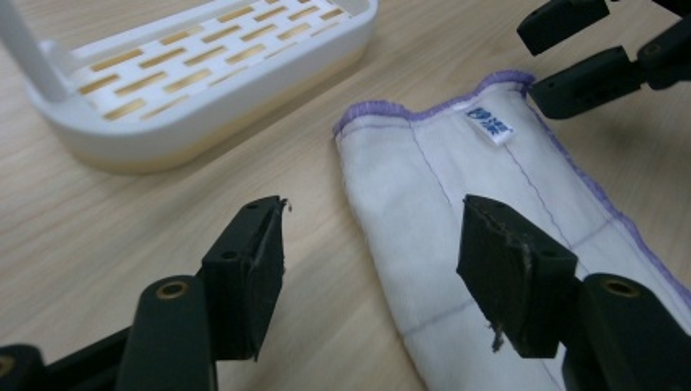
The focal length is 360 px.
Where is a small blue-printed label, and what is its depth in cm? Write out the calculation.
Pixel: (491, 126)
Endpoints: (472, 109), (507, 139)
Size in pixels = sqrt((507 - 472)^2 + (139 - 109)^2) = 46 px
Physical size: about 2.3 cm
Distance = focal length * physical size / size in pixels = 360 * 2.3 / 46 = 18.0 cm
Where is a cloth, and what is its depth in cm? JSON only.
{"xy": [421, 158], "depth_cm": 16.3}
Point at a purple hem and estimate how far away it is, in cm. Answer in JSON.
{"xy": [372, 108], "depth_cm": 16.7}
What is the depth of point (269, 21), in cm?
18.5
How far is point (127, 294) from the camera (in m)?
0.115
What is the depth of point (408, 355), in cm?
12.2
